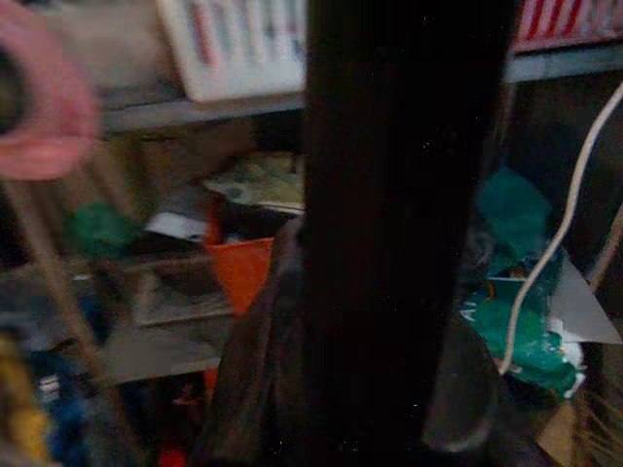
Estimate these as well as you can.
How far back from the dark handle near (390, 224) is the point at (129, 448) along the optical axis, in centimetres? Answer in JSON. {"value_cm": 62.6}
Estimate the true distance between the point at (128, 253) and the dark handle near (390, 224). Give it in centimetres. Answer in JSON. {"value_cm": 61.3}
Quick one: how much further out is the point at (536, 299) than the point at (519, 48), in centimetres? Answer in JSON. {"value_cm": 18.8}
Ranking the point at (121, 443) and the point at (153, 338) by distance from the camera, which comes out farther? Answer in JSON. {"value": "point at (121, 443)"}
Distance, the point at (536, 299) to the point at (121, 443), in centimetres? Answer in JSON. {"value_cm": 78.5}
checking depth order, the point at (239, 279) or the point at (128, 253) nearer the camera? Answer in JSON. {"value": "point at (239, 279)"}
